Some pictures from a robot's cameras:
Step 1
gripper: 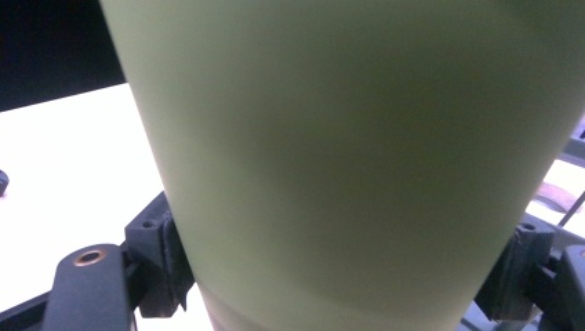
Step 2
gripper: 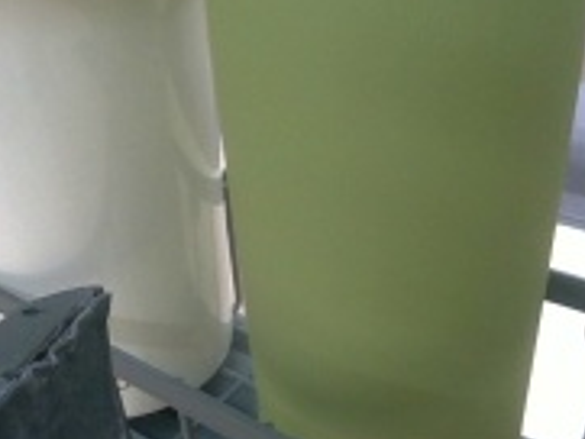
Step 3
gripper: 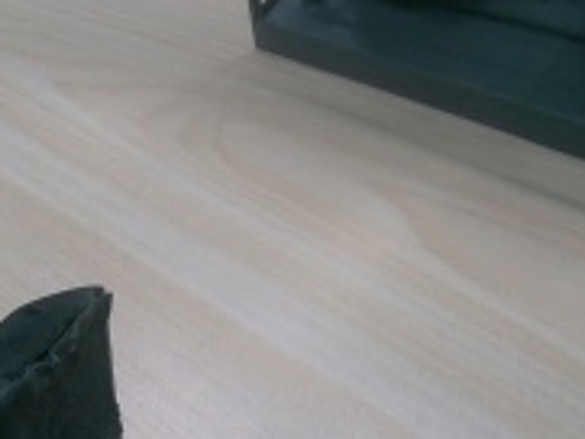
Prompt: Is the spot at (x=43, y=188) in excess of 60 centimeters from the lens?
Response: No.

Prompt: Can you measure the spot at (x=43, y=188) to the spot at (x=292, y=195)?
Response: The vector from the spot at (x=43, y=188) to the spot at (x=292, y=195) has a length of 9 centimeters.

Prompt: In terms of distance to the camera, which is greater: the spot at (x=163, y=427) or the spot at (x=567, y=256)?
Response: When the spot at (x=163, y=427) and the spot at (x=567, y=256) are compared by camera distance, the farther is the spot at (x=567, y=256).

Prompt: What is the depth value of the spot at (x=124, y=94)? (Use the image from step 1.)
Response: Seen from the camera, the spot at (x=124, y=94) lies at a depth of 44 centimeters.

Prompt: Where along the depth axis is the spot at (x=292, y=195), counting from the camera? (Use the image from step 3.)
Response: The range from the camera to the spot at (x=292, y=195) is 23 centimeters.

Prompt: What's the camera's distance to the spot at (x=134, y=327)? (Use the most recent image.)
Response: From where the picture was taken, the spot at (x=134, y=327) is about 19 centimeters away.

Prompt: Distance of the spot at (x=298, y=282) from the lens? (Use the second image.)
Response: Measured from the camera, the spot at (x=298, y=282) is 14 centimeters away.

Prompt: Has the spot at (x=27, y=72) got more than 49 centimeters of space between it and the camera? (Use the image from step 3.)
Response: No.

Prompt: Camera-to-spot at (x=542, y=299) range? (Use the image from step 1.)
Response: The scene depth at the spot at (x=542, y=299) is 7 centimeters.

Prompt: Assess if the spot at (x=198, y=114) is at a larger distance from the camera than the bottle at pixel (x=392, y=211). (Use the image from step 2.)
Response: Yes.

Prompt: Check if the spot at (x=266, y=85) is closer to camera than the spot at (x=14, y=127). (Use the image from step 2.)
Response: Yes.

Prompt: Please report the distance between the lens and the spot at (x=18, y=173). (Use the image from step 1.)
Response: The image puts the spot at (x=18, y=173) at a depth of 29 centimeters.

